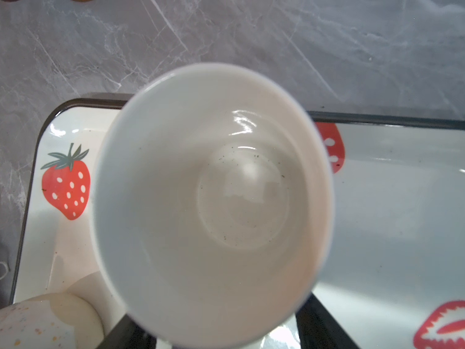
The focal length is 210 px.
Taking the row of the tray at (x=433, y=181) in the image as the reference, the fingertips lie below it.
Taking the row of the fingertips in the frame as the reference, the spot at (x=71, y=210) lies above it.
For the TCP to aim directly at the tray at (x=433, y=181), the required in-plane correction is 12.2 cm right and 3.1 cm up.
